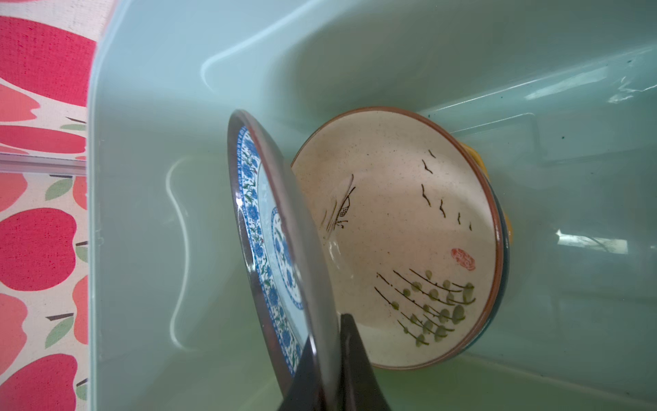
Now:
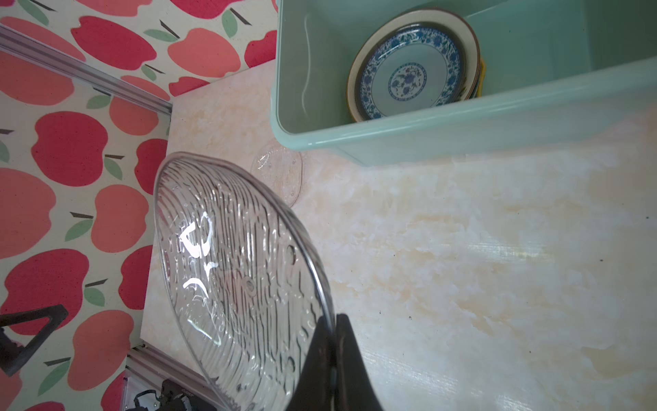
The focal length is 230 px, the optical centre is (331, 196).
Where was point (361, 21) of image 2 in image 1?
[287, 124]
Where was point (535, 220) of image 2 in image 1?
out of view
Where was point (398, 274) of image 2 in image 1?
out of view
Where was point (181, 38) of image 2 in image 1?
hidden
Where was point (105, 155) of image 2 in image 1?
[75, 245]
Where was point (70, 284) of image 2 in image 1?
[58, 390]
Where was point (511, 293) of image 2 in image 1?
out of view
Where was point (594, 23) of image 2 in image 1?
out of view
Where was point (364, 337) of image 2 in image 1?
out of view
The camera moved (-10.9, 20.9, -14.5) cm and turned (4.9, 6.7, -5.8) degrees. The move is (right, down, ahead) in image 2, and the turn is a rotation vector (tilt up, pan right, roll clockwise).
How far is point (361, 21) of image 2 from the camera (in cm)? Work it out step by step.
Match in image 1: (287, 124)
Lens distortion: small, but non-square pixels can throw off triangulation
Depth ≈ 36.5 cm
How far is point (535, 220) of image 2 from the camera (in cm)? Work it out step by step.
Match in image 1: out of view, so can't triangulate
Depth ≈ 28.5 cm
